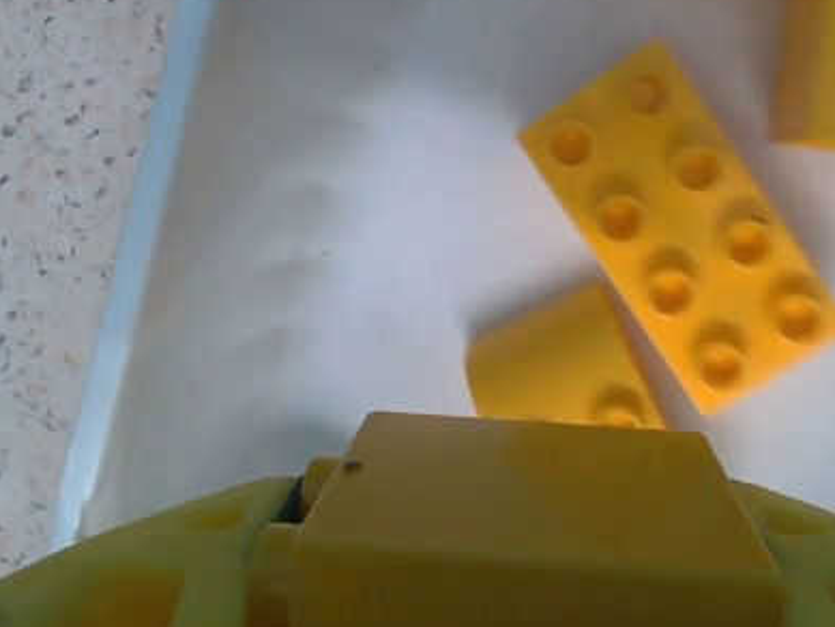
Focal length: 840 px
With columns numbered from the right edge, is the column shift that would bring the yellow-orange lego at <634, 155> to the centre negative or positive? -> positive
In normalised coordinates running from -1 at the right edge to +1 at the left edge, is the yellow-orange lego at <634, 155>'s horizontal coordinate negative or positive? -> negative
